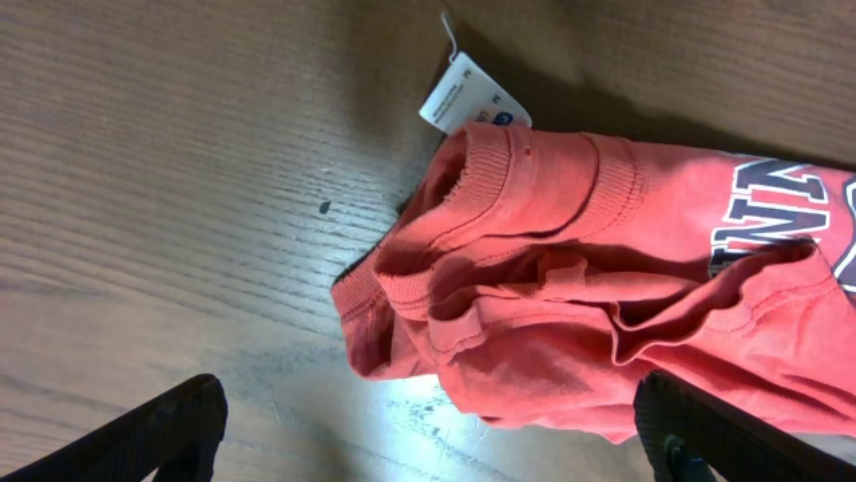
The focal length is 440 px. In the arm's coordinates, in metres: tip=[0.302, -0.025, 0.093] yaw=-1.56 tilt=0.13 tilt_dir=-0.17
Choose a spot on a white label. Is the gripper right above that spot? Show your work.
White label: pixel (468, 98)
Going straight down, the gripper lands at: (425, 279)
Gap right in the image ≈ 0.018 m
Gap up in the image ≈ 0.062 m
Image right, in the arm's axes = (cos(yaw), sin(yaw)) = (cos(-1.56), sin(-1.56)) = (0.011, -1.000)
Image up, in the arm's axes = (-sin(yaw), cos(yaw)) = (1.000, 0.011)
Move = gap right × image right + gap up × image up = 0.018 × (0.011, -1.000) + 0.062 × (1.000, 0.011) = (0.062, -0.017) m
Target = tip + move = (0.302, -0.025) + (0.062, -0.017) = (0.364, -0.042) m
Length of the move = √(0.062² + (-0.017)²) = 0.064 m
Lined up (within 0.02 m)? 0.064 ≥ 0.02, so no
